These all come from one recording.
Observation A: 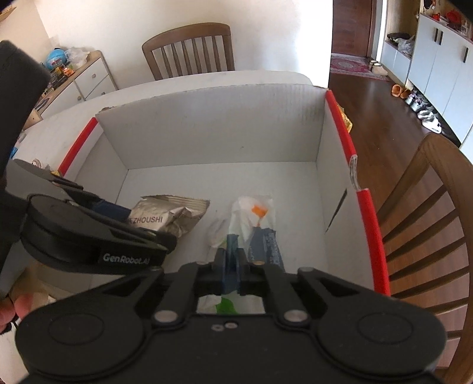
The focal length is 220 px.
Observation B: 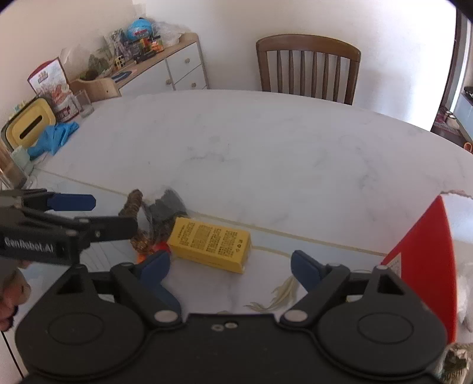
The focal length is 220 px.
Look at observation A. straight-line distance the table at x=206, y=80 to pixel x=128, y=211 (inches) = 14.7
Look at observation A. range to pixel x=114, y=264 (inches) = 3.7
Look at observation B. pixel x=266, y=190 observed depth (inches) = 10.2
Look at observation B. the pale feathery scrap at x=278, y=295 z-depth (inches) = 7.2
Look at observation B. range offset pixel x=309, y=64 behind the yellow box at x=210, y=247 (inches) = 24.8
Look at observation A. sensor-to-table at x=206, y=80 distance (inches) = 17.4
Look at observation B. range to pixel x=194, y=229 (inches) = 7.9
